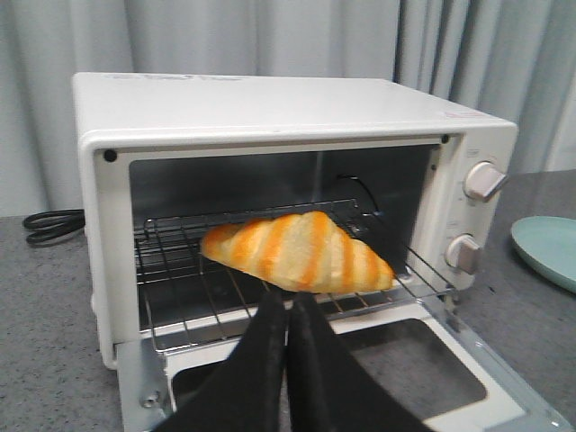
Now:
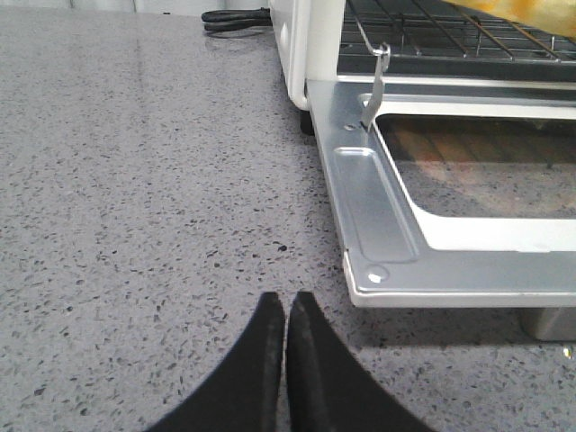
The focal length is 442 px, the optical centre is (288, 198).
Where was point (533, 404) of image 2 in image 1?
out of view
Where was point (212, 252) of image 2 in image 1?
out of view
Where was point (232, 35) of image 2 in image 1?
[56, 241]
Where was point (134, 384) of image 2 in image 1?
out of view
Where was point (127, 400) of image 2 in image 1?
out of view
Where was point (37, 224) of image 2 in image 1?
out of view
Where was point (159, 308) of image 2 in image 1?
out of view
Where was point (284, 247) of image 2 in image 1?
out of view
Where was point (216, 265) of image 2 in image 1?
out of view
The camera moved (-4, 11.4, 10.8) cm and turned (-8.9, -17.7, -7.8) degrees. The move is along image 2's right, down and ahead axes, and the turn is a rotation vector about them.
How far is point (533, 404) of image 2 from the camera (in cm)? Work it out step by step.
In image 1: out of view, so can't triangulate
Depth by eye ≈ 14.6 cm
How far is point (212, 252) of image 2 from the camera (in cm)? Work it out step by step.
In image 1: out of view, so can't triangulate
Depth by eye ≈ 20.1 cm
